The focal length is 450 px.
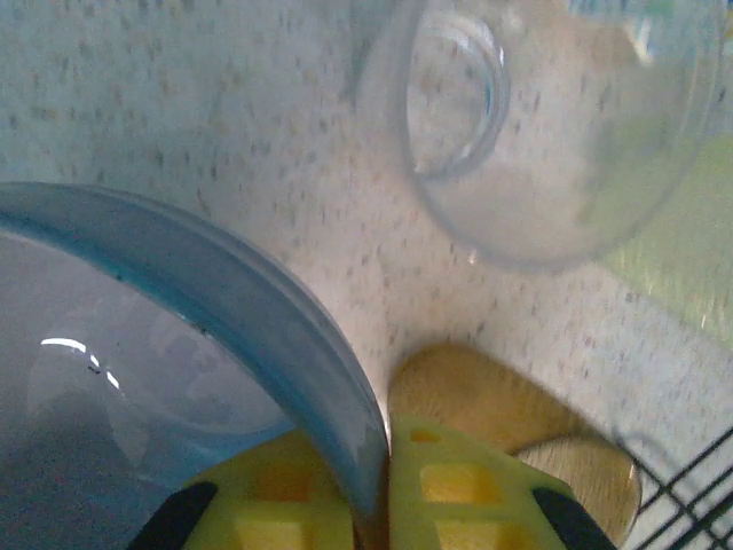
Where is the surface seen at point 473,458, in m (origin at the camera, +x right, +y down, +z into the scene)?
(0.017, 0.029, 0.070)

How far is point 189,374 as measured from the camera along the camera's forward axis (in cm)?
11.5

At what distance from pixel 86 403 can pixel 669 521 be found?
13.69 inches

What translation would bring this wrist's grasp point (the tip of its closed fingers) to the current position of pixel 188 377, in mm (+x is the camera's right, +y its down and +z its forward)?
(-47, -7, 22)

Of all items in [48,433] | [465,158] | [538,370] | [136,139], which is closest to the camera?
[48,433]

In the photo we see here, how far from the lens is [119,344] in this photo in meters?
0.114

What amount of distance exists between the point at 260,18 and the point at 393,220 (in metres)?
0.081

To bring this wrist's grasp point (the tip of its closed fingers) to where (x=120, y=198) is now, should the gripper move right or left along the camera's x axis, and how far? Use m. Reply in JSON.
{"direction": "left", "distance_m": 0.040}

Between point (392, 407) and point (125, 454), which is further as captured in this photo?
point (392, 407)

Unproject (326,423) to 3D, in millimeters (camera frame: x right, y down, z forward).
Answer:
(-5, 20, 60)

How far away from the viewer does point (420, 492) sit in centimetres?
6.2

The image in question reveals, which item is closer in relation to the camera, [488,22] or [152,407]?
[152,407]

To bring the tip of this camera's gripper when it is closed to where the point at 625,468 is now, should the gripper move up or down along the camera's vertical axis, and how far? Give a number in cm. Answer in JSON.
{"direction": "down", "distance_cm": 2.3}

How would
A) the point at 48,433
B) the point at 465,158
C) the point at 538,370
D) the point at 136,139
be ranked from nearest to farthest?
1. the point at 48,433
2. the point at 136,139
3. the point at 465,158
4. the point at 538,370

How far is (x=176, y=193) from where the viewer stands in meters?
0.150

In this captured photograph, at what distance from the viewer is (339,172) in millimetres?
160

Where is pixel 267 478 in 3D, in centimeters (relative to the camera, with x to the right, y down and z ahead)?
(-1.5, 3.1, 6.7)

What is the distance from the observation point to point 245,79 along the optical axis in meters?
0.143

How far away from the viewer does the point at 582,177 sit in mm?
185

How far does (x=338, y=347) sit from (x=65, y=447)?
0.276ft

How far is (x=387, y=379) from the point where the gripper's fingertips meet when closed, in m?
0.104

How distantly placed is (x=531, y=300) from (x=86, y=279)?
0.171 metres

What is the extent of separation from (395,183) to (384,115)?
0.081 feet

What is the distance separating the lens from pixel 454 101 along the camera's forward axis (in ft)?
0.528

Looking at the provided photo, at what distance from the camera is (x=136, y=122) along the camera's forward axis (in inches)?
5.49

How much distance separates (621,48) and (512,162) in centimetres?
5.9
